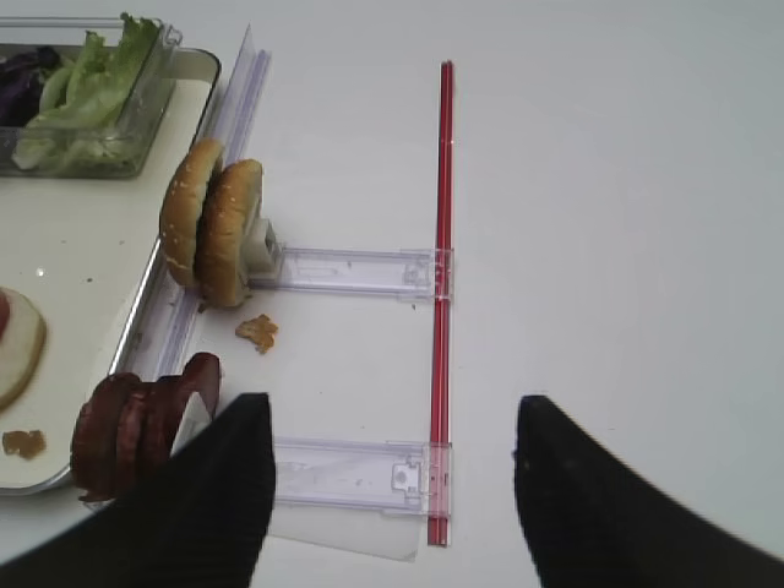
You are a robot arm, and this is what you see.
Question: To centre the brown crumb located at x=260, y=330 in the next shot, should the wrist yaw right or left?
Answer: left

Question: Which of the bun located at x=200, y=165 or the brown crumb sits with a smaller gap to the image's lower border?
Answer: the brown crumb

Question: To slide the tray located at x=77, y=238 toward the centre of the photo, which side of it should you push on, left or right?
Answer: left

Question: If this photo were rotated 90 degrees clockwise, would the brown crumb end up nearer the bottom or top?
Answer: top

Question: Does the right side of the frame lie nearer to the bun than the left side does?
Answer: no

